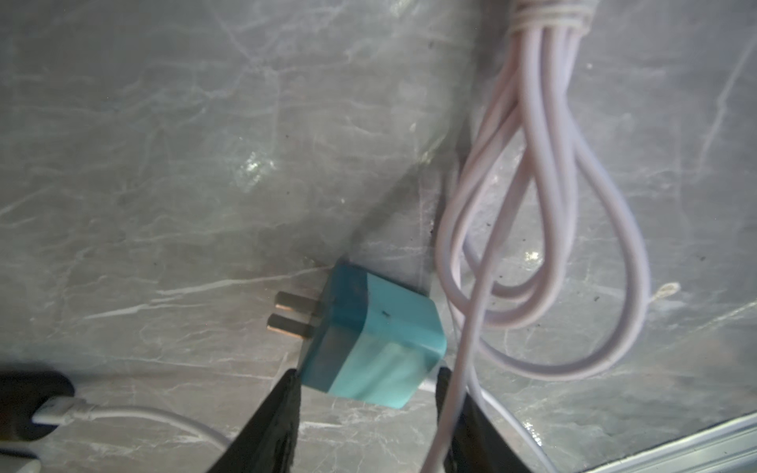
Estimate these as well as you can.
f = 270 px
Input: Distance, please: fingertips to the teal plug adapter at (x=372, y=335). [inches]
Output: The gap is 0.8 inches.
